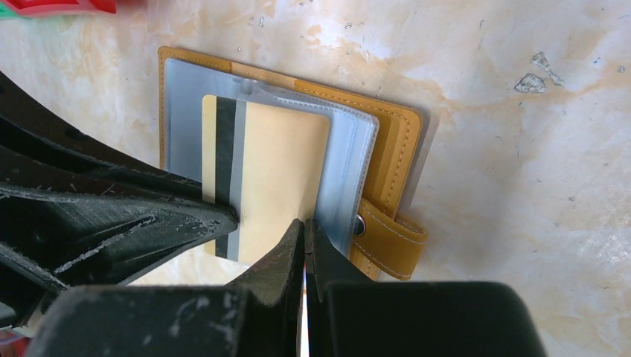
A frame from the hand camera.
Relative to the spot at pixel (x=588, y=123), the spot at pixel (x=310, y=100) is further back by 46 millimeters.
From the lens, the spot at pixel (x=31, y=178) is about 119 millimeters away.
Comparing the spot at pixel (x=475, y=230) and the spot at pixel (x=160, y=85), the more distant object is the spot at pixel (x=160, y=85).
